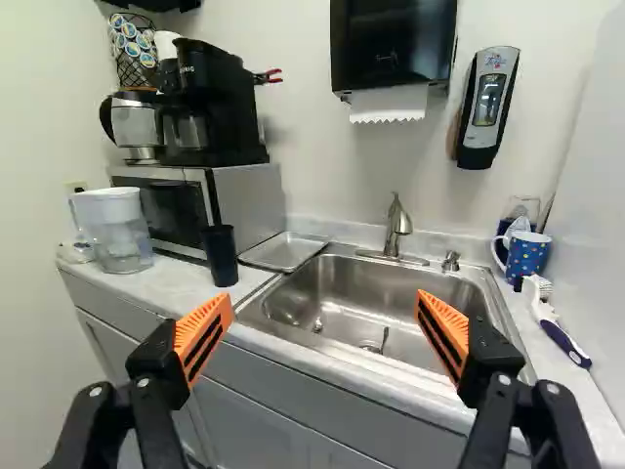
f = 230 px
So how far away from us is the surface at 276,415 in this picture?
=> Approx. 0.530 metres.
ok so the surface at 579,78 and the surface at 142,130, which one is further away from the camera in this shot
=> The surface at 142,130.
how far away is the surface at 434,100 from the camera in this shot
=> Approx. 0.732 metres.
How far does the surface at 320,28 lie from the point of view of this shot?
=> Approx. 0.791 metres.
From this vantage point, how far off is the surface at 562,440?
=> Approx. 0.079 metres.
